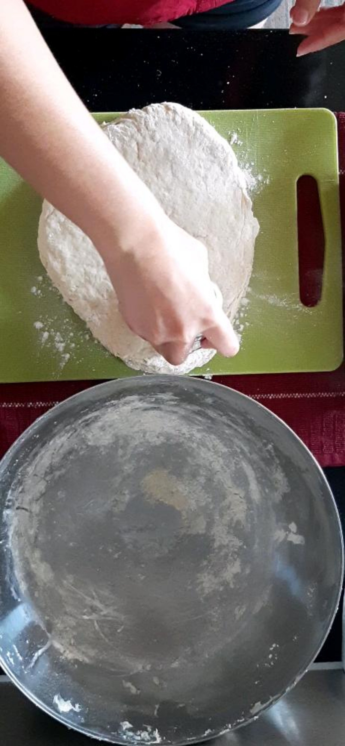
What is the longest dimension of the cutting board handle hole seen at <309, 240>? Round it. About 11 cm.
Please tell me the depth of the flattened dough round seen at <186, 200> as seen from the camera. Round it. Looks like 81 cm.
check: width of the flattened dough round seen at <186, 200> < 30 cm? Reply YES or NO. YES
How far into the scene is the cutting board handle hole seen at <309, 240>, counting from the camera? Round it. Looks like 86 cm.
